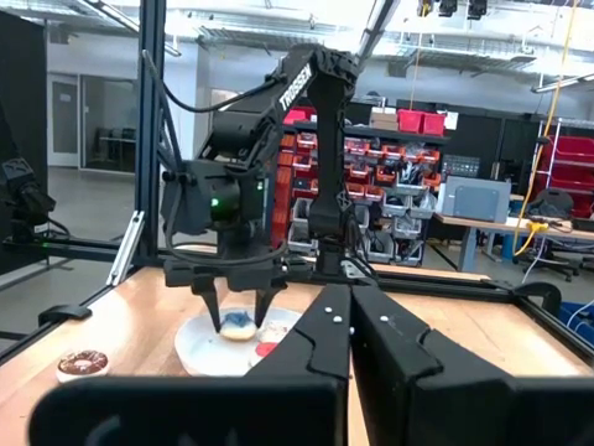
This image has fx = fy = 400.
Prompt: Depth check: is the point at (116,42) in front of the point at (214,200) from the camera's point of view?
Response: No

Prompt: For the log: distance between the point at (214,200) and the point at (116,42)? In metres, please.
Response: 5.27

Prompt: Is the point at (507,74) less than 3 m from the camera?
Response: No

Prompt: Depth to the point at (436,139), please. In metres, please.
Response: 2.38

Prompt: Give the depth of the point at (533,130) relative to the camera. In metres, please.
Response: 4.33

Prompt: I'm trying to figure out if the point at (555,161) or the point at (40,336) is closer to the camera. Which?
Response: point at (40,336)

